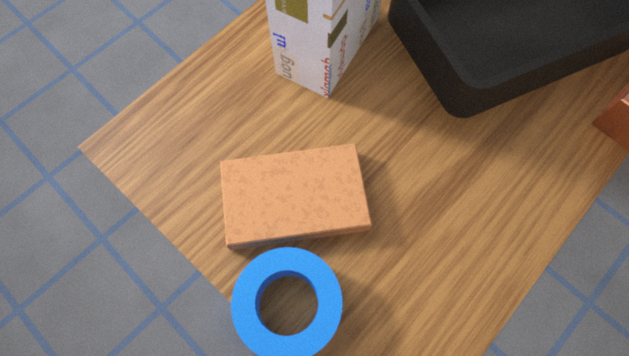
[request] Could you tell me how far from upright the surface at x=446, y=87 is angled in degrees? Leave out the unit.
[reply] 0
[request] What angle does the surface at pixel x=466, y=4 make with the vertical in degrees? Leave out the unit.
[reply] 90
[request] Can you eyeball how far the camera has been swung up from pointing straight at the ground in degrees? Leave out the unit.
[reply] 21
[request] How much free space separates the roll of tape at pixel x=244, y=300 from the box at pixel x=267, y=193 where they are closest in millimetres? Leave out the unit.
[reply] 7
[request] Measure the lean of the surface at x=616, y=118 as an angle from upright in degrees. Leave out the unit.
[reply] 0
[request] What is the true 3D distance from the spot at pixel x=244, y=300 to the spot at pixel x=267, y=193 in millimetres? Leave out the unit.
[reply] 60
